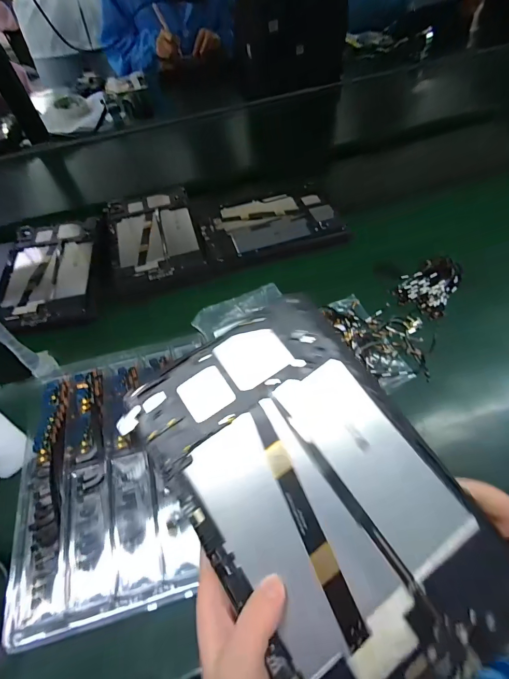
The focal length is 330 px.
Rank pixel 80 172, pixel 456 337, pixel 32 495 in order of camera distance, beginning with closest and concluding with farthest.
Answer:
pixel 32 495 < pixel 456 337 < pixel 80 172

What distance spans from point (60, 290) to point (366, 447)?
1.656 ft

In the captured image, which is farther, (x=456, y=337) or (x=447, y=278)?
(x=447, y=278)

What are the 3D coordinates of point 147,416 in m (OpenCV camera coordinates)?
(-0.074, 0.054, 0.227)

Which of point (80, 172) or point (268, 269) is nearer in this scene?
point (268, 269)

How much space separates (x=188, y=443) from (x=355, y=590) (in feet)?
0.428

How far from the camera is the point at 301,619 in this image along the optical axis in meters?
0.182

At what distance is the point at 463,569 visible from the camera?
187 mm

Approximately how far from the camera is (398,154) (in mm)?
1354

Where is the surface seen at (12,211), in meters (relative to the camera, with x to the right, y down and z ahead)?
(-0.944, -0.498, 1.269)

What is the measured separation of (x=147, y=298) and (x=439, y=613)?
464mm

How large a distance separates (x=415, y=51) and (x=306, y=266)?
993 millimetres

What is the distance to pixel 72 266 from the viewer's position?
21.81 inches

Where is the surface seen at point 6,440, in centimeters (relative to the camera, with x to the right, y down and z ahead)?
(-29.9, 12.1, 39.2)

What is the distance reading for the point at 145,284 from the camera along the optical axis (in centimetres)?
50.6

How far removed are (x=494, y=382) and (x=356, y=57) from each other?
1.206 m

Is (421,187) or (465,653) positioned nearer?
(465,653)

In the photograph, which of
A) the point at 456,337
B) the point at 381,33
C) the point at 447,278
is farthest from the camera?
the point at 381,33

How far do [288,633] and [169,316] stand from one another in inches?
15.77

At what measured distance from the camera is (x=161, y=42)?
103.3 cm

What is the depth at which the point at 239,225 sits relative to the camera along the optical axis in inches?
22.40

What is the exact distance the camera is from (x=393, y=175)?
1395 millimetres

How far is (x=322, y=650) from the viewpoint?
0.176m
